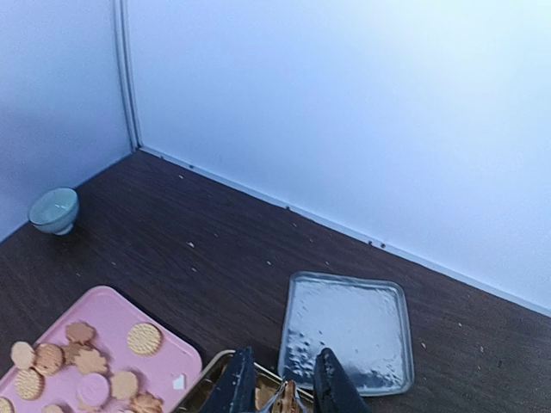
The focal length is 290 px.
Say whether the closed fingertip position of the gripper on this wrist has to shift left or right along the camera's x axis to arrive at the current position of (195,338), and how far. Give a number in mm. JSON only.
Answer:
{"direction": "left", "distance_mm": 117}

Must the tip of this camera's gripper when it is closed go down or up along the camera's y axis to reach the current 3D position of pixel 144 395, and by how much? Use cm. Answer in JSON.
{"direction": "down", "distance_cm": 17.6}

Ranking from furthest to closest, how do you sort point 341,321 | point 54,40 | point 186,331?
1. point 54,40
2. point 341,321
3. point 186,331

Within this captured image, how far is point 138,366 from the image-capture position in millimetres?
310

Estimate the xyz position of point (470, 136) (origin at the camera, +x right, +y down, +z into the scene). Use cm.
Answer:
(28.7, -10.3, 36.8)

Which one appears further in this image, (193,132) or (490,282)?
(193,132)

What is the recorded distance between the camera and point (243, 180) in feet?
2.14

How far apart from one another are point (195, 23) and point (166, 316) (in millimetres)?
538

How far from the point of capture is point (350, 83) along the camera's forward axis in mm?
426

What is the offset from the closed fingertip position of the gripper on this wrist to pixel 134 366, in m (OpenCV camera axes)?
(-0.191, 0.157, 0.217)

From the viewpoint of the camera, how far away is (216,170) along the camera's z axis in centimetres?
67.9

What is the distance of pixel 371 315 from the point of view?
408 millimetres

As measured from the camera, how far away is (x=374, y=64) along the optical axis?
39.0 centimetres

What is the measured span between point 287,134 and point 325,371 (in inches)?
19.30

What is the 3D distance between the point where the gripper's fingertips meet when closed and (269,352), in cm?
30.0

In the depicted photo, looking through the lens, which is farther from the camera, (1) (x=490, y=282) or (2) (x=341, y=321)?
(1) (x=490, y=282)

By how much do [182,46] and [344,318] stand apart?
0.61 m

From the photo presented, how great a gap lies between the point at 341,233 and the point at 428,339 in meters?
0.25

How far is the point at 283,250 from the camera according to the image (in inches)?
19.78

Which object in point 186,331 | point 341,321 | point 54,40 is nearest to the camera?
point 186,331

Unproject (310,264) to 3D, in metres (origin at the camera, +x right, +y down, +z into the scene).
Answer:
(0.052, 0.101, 0.484)

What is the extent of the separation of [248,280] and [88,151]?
534 mm

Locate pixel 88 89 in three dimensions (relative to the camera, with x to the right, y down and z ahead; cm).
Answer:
(-45.6, -27.6, 55.6)

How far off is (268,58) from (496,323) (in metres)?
0.62

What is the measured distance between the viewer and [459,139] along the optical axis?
381 millimetres

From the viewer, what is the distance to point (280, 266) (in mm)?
475

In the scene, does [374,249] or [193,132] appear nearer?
[374,249]
